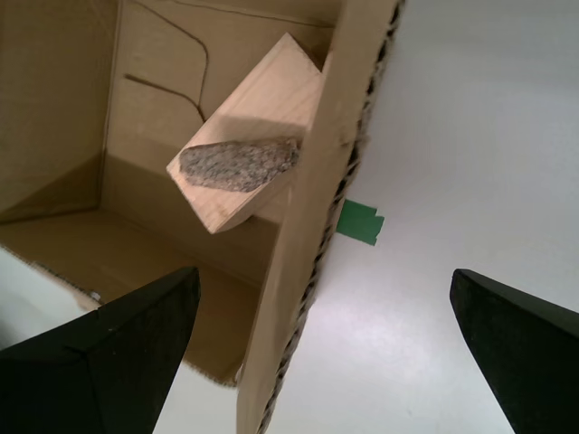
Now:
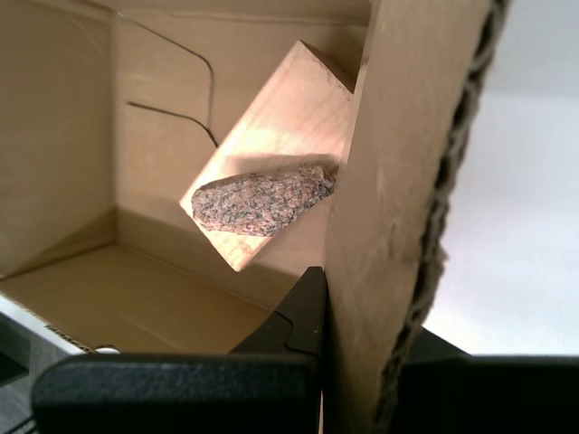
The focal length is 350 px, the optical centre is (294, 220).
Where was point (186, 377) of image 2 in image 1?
on the gripper
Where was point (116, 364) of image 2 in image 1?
on the gripper
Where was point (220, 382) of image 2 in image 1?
on the gripper
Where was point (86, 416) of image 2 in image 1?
on the gripper
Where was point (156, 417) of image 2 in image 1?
on the gripper
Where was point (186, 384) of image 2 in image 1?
on the gripper
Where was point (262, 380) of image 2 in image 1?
on the gripper
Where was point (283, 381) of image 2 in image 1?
on the gripper
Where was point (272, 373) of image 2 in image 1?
on the gripper
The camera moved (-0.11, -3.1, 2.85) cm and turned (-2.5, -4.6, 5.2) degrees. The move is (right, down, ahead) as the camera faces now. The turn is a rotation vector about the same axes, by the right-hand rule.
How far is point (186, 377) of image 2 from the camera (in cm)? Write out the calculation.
In image 1: it moves with the camera, so can't triangulate
Depth ~ 3.4 cm
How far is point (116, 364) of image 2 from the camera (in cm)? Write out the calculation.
In image 1: it moves with the camera, so can't triangulate
Depth ~ 3.4 cm
